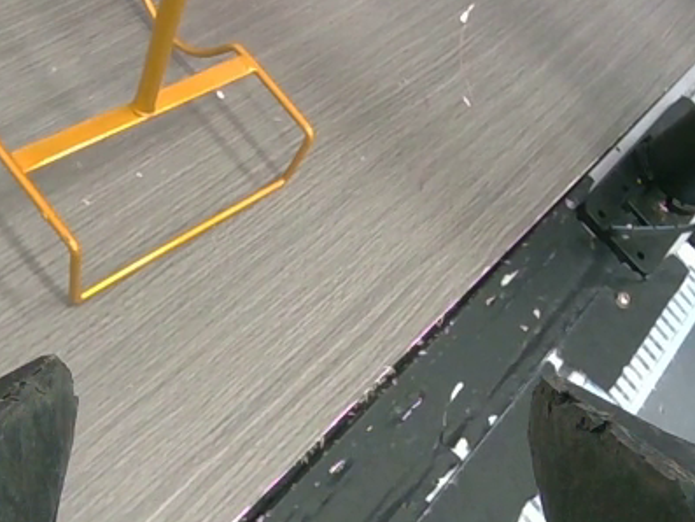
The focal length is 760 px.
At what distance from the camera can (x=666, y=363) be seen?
52.0cm

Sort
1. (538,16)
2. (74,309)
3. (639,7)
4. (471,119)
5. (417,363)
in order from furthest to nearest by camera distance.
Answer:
(639,7) → (538,16) → (471,119) → (417,363) → (74,309)

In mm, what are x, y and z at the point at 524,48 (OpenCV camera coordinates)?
(139, -168, 611)

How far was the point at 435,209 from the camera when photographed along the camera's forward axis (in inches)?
19.51

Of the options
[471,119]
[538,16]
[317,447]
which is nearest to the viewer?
[317,447]

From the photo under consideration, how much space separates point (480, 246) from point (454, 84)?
0.132 m

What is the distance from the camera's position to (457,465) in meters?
0.419

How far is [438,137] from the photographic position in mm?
527

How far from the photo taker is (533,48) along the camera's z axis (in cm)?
61.5

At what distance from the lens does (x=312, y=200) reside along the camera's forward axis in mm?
459

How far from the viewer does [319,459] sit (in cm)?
39.1

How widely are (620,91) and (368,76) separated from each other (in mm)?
240

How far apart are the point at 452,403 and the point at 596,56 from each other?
1.183ft

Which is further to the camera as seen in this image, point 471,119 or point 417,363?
point 471,119

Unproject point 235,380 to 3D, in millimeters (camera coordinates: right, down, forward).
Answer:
(-58, 62, 387)

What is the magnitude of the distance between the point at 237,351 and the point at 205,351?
0.017 meters

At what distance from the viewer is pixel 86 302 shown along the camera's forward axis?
37.3 centimetres

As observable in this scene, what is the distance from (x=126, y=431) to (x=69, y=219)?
0.115 metres

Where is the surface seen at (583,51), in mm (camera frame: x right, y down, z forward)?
(196, -173, 642)

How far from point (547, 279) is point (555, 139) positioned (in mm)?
127

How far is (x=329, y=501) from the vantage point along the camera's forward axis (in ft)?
1.242

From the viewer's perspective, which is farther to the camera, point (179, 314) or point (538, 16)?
point (538, 16)

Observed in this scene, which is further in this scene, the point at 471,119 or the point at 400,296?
the point at 471,119
